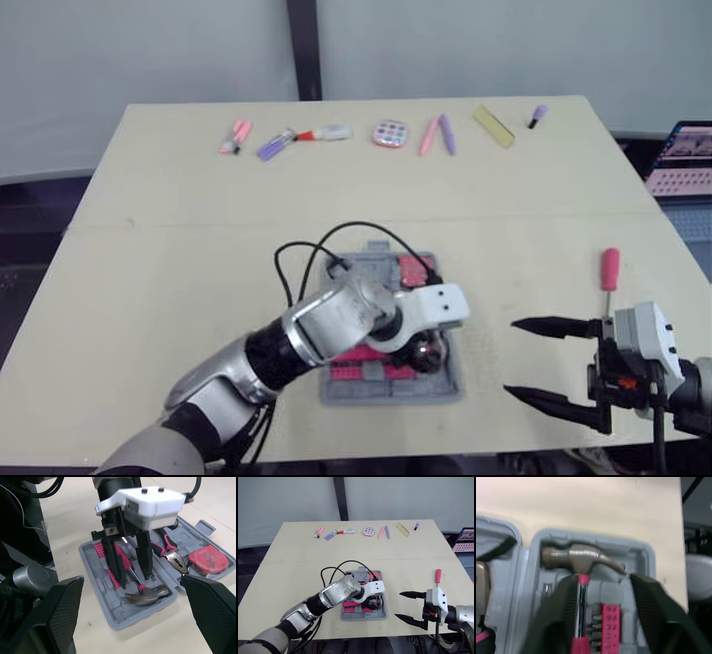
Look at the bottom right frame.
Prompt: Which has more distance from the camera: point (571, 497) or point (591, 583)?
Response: point (571, 497)

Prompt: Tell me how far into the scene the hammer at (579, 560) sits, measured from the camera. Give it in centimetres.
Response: 12.9 centimetres

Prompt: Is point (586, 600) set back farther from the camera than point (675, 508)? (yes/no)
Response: no

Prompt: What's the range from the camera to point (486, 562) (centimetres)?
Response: 12.1 centimetres

